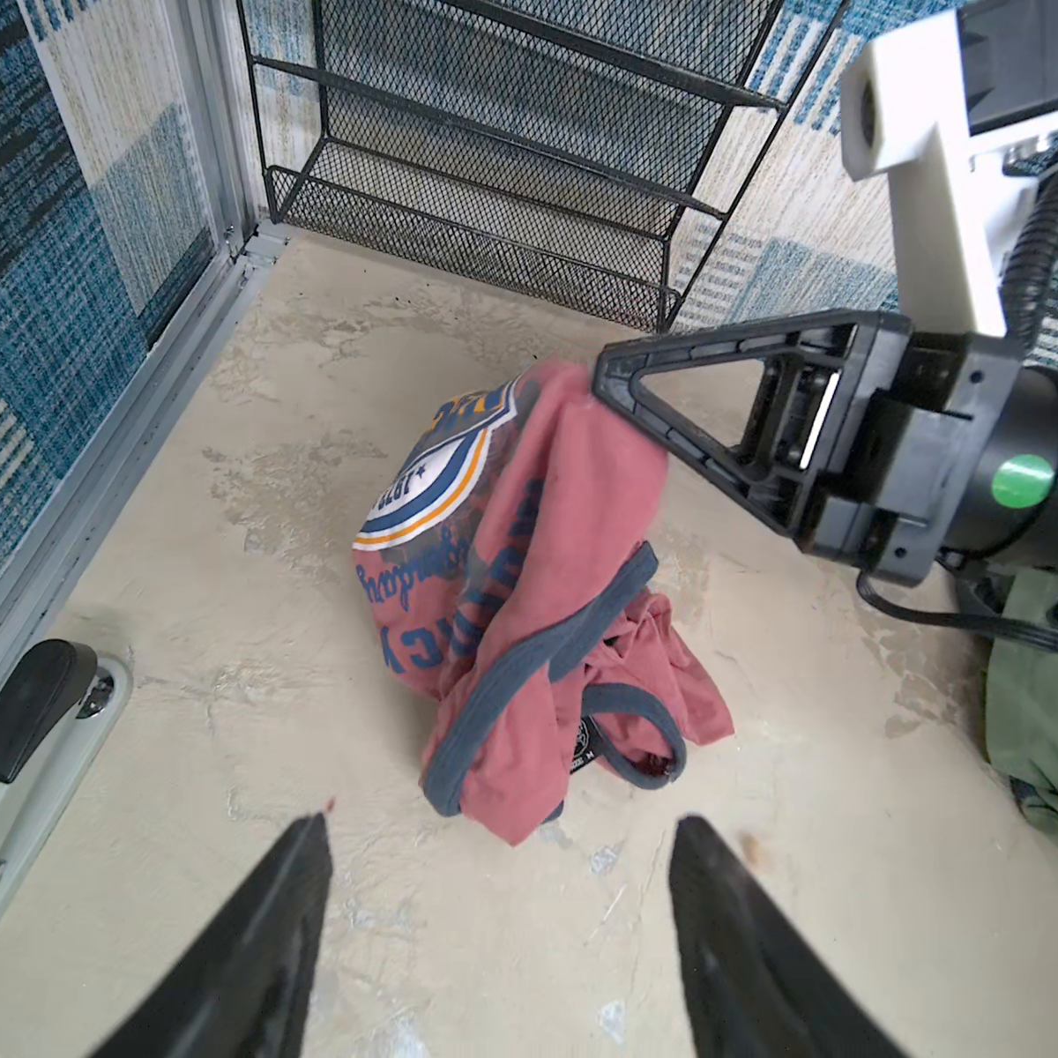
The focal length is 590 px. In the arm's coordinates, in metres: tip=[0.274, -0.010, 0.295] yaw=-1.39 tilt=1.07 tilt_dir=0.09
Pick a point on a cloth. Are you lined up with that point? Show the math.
Cloth: pixel (504, 560)
Going straight down, the gripper lands at: (400, 920)
Error right in the picture ~ 0.020 m
Error up in the picture ~ 0.104 m
Picture right, in the arm's axes = (cos(yaw), sin(yaw)) = (cos(-1.39), sin(-1.39)) = (0.180, -0.984)
Picture up, in the arm's axes = (-sin(yaw), cos(yaw)) = (0.984, 0.180)
Move = error right * picture right + error up * picture up = 0.020 * (0.180, -0.984) + 0.104 * (0.984, 0.180) = (0.106, -0.001) m
Target = tip + move = (0.274, -0.010) + (0.106, -0.001) = (0.380, -0.011) m
Distance to move = sqrt(0.106**2 + (-0.001)**2) = 0.106 m
Lined up (within 0.02 m)? 0.106 >= 0.02, so no
